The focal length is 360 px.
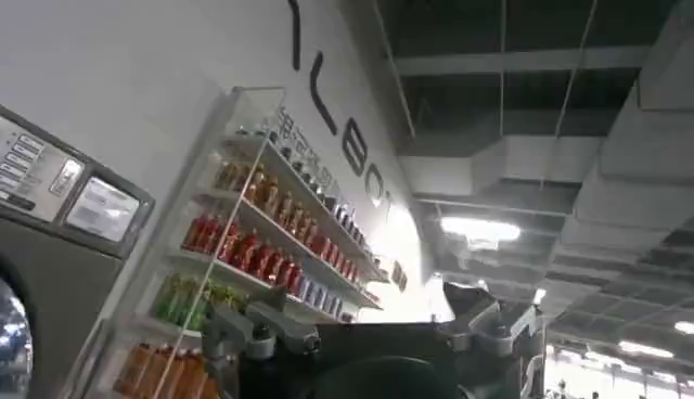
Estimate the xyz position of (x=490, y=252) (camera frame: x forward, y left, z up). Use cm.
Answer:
(700.3, -272.9, -88.5)

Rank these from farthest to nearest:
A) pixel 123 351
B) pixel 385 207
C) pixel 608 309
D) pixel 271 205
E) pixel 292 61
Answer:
1. pixel 608 309
2. pixel 385 207
3. pixel 292 61
4. pixel 271 205
5. pixel 123 351

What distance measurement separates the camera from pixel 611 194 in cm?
417.7

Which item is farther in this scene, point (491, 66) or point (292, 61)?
point (491, 66)

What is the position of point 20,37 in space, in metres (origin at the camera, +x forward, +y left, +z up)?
(1.148, 1.065, 0.544)

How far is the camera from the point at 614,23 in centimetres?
324.4

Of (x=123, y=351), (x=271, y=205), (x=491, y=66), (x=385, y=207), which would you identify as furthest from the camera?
(x=385, y=207)

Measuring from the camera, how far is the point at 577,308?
6809 mm

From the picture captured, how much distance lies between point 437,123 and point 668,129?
252.0 cm

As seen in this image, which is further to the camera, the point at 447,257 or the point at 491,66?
the point at 447,257

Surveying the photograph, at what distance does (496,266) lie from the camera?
23.963 feet

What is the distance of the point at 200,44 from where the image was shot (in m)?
1.78

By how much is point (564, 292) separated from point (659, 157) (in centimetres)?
437.3

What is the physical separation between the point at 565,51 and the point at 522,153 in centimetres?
160.8

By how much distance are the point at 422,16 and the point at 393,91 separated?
890mm

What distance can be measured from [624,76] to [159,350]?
4707 millimetres

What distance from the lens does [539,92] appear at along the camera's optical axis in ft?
14.07

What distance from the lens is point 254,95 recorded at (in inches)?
84.21

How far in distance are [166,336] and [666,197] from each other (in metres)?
4.93

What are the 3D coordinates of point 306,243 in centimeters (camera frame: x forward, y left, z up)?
(239.1, 29.7, -24.3)

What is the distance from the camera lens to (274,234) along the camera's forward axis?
6.630 ft

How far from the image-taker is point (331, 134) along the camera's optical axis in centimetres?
318.2

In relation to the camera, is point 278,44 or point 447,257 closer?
point 278,44
